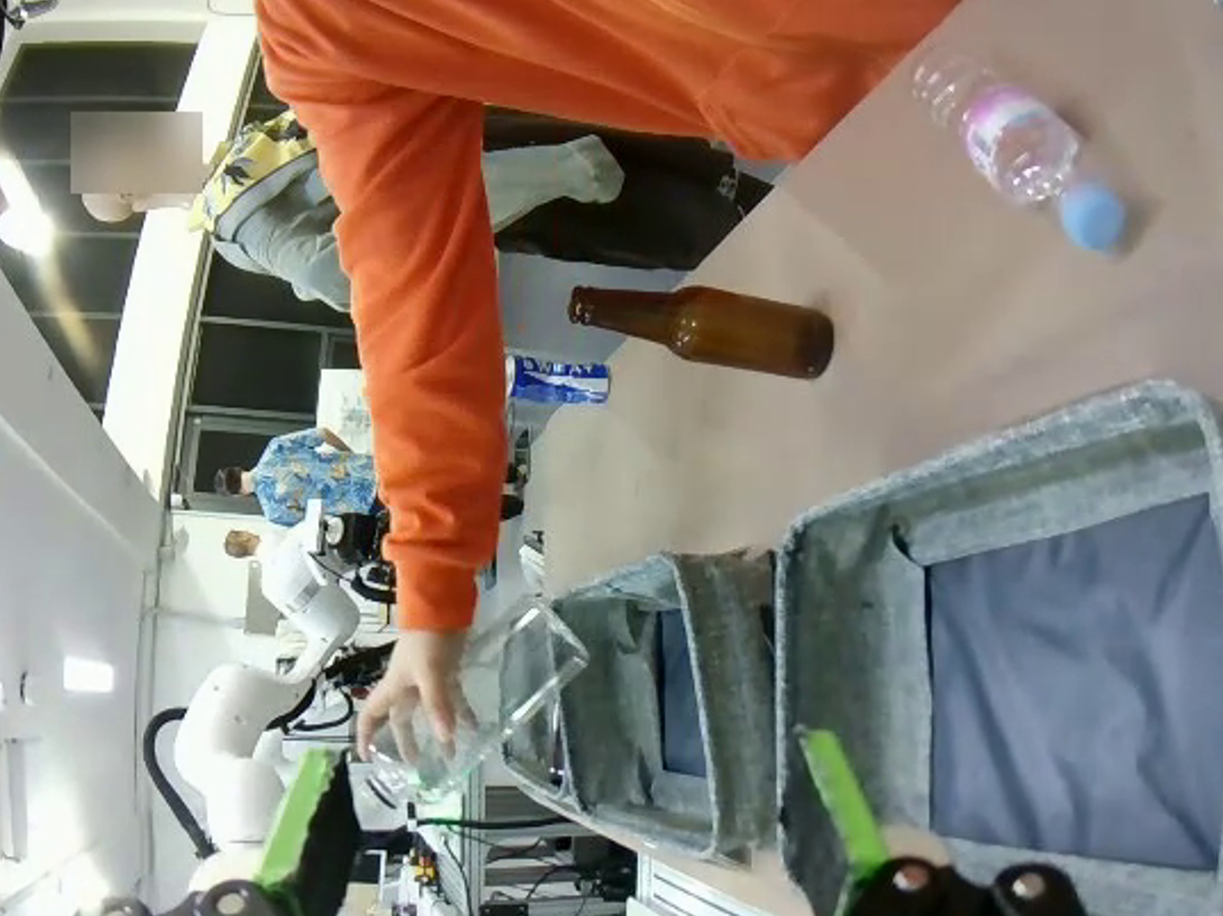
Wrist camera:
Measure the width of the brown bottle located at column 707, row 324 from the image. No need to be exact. Roughly 5 cm
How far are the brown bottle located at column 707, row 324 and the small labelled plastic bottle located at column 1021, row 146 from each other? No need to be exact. Roughly 25 cm
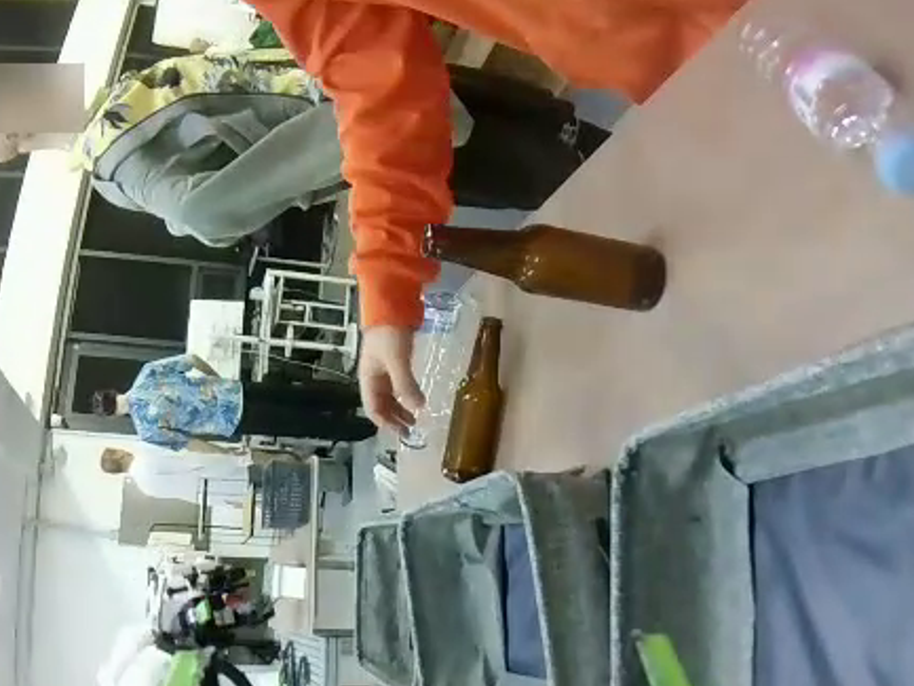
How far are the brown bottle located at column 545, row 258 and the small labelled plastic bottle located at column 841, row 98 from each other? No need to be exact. Roughly 25 cm
